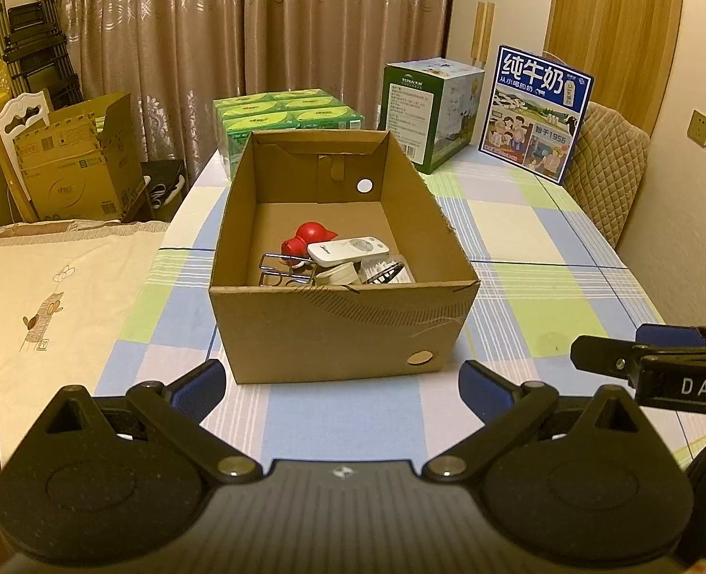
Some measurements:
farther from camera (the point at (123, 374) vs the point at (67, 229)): the point at (67, 229)
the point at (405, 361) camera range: 34 cm
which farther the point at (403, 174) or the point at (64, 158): the point at (64, 158)
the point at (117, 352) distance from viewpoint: 34 cm
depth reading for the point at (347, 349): 31 cm
